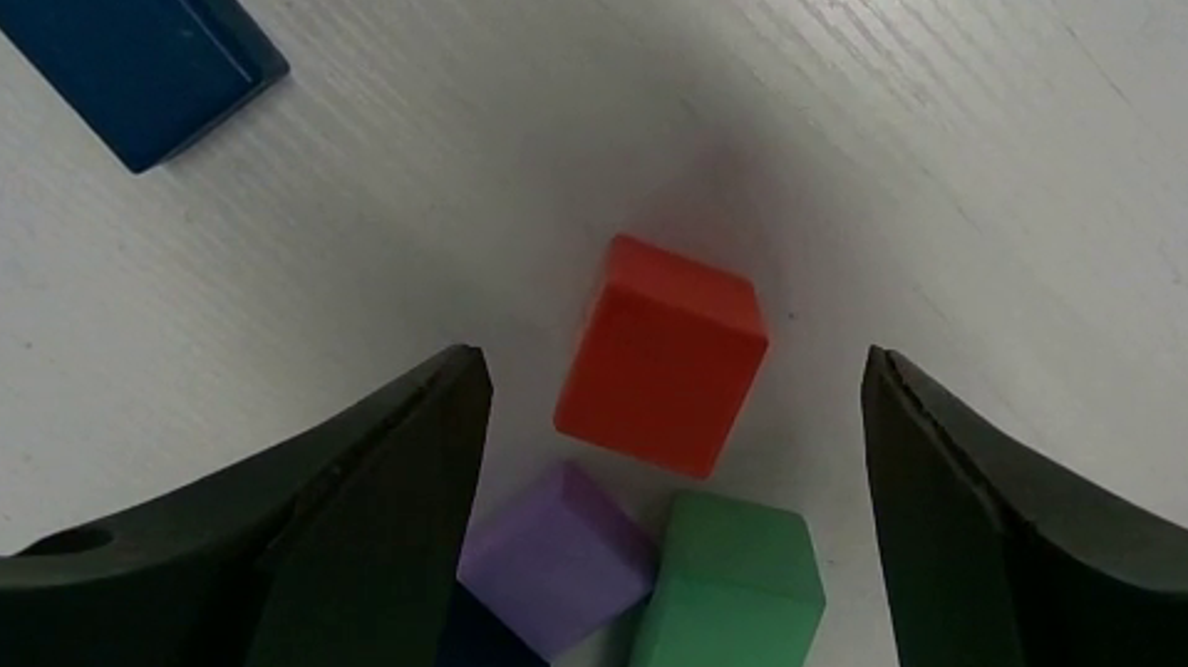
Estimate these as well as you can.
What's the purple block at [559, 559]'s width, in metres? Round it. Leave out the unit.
0.03

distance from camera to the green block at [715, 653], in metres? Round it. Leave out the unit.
0.19

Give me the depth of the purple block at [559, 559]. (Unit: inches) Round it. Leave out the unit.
8

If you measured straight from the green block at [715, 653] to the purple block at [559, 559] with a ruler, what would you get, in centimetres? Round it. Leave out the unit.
4

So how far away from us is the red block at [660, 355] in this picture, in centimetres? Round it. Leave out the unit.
16

